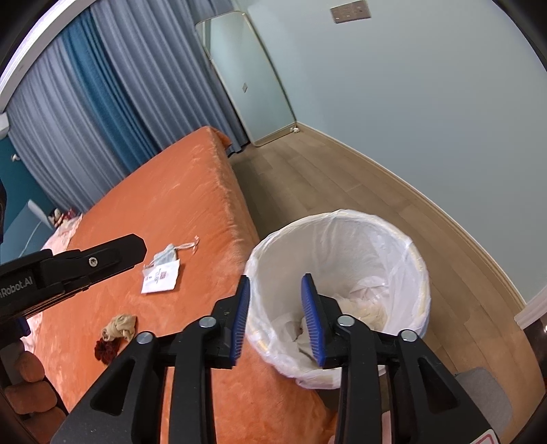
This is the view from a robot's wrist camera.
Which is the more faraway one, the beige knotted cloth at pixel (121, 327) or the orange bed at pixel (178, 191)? The orange bed
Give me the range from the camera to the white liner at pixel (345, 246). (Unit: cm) 36.6 cm
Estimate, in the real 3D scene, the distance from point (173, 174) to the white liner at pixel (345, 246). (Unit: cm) 78.0 cm
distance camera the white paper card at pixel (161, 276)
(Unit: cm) 39.0 cm
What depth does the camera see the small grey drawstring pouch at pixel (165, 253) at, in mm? 443 mm
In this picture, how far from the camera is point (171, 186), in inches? 29.0 in
